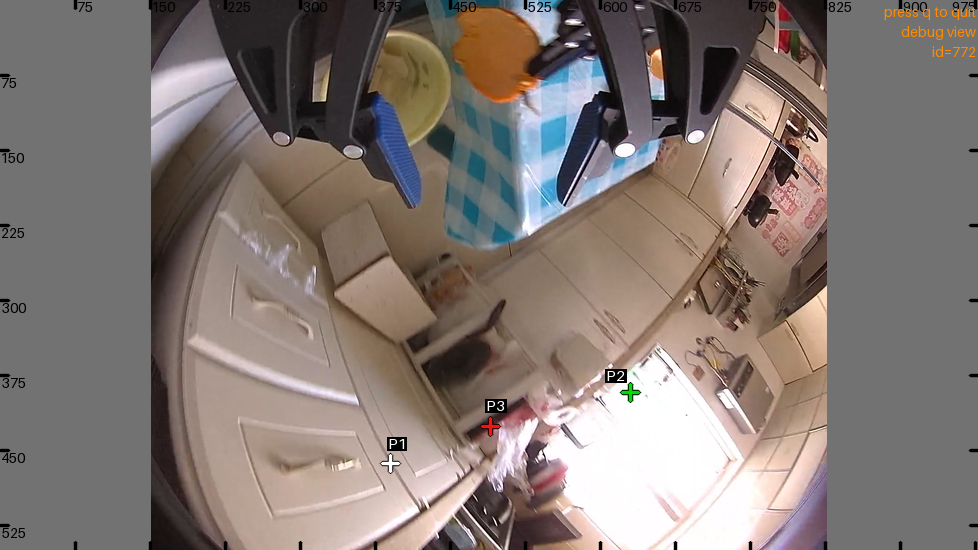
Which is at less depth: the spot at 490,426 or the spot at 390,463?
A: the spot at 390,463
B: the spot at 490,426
A

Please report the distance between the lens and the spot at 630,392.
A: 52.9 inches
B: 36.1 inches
A

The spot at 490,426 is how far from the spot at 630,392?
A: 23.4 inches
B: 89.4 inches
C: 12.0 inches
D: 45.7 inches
D

